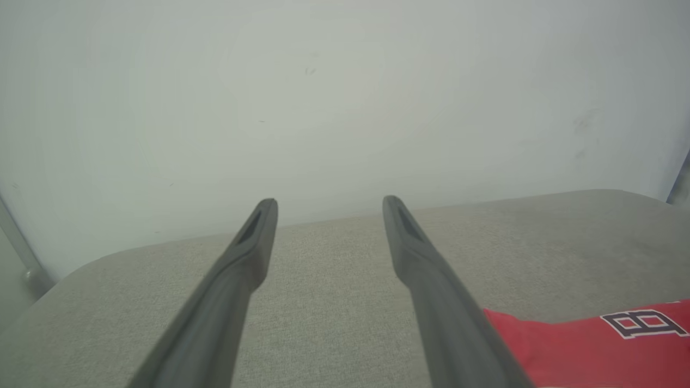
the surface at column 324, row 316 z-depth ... 0.281 m
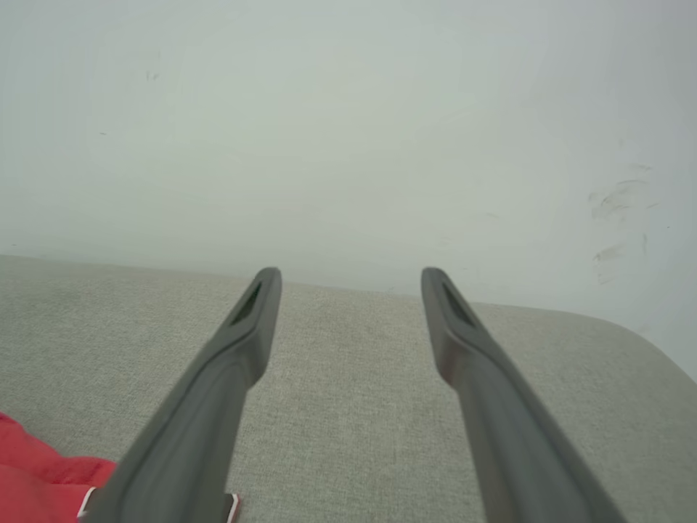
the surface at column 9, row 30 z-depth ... 0.539 m
